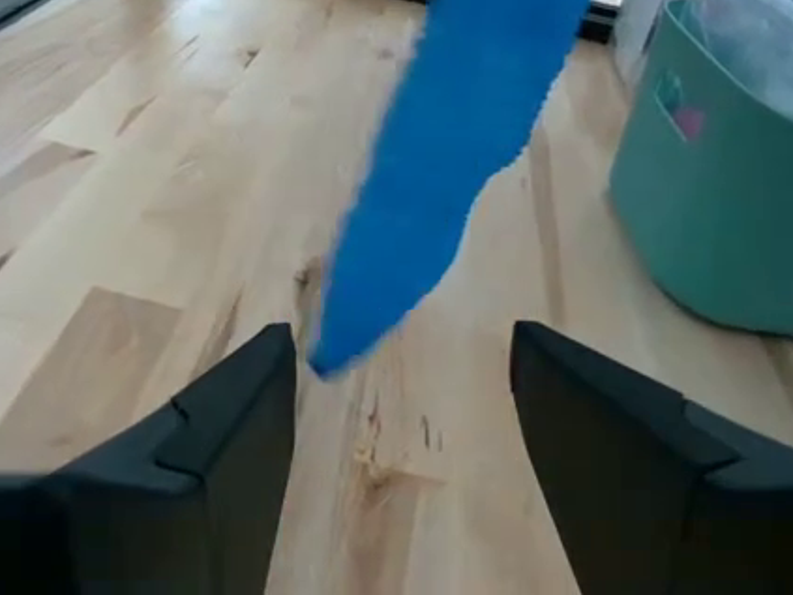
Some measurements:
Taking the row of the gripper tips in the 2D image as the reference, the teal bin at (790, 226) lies above it.
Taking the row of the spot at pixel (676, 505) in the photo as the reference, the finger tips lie above it.
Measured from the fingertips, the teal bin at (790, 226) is 25.6 cm away.
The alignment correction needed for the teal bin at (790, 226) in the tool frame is 19.2 cm to the right and 3.0 cm down.
